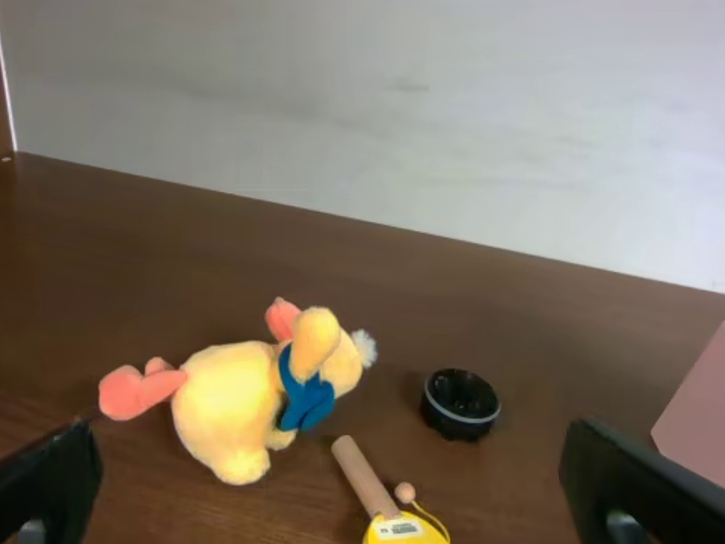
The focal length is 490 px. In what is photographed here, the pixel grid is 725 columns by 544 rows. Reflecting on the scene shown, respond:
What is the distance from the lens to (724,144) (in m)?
0.542

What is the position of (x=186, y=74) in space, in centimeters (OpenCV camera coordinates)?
(-21.3, -23.9, 58.0)

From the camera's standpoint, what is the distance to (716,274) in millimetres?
607

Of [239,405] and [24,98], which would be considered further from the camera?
[24,98]

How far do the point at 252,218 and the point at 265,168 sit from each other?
7.5 centimetres

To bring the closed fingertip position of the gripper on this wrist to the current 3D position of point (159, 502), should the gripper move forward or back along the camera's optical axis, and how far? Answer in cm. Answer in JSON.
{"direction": "forward", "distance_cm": 16.1}

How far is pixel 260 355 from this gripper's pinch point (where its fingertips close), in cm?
18.8

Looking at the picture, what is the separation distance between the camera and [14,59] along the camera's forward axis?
1.970ft

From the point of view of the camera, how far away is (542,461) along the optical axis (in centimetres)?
33.0

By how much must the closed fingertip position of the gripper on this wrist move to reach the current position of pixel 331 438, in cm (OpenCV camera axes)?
(-1.4, 7.4, 22.1)

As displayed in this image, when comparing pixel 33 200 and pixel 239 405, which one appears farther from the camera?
pixel 33 200

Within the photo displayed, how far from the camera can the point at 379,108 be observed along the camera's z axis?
0.568m

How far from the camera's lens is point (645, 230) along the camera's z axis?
593 mm

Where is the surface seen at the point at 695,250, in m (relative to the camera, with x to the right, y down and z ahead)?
(0.392, -0.026, 0.596)

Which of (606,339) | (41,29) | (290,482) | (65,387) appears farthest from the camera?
(41,29)

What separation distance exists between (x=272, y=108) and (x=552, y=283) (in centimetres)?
38.4

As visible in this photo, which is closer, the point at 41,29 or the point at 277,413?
the point at 277,413

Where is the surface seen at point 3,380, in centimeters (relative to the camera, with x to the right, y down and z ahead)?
(-23.6, 7.1, 30.7)

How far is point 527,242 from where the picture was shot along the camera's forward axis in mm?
617

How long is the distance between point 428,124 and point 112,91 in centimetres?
39.7

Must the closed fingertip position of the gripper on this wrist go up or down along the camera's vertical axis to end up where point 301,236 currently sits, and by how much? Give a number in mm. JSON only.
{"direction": "up", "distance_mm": 75}

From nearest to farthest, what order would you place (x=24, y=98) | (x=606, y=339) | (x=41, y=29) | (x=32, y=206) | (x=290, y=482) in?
(x=290, y=482) → (x=606, y=339) → (x=32, y=206) → (x=41, y=29) → (x=24, y=98)

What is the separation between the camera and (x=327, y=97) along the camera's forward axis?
571 millimetres

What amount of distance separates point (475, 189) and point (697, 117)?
0.236 meters

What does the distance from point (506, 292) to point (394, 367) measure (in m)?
0.196

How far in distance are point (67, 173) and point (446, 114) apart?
19.04 inches

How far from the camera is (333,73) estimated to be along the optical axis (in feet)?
1.832
